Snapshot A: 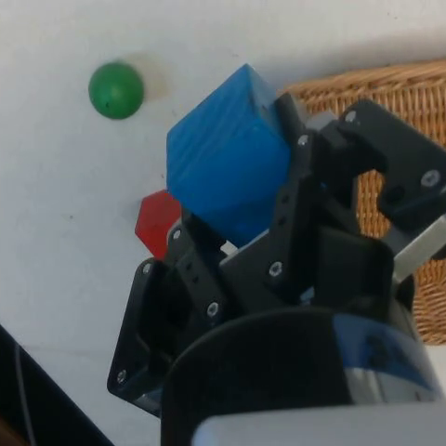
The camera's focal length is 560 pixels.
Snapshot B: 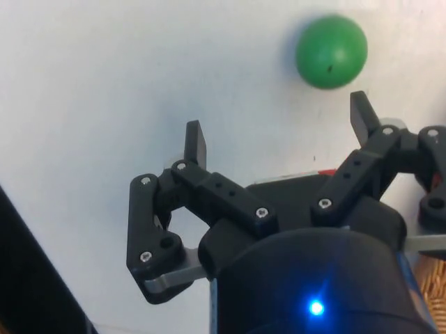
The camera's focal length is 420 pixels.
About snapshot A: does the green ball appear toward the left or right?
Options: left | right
left
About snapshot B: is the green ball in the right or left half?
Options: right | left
right
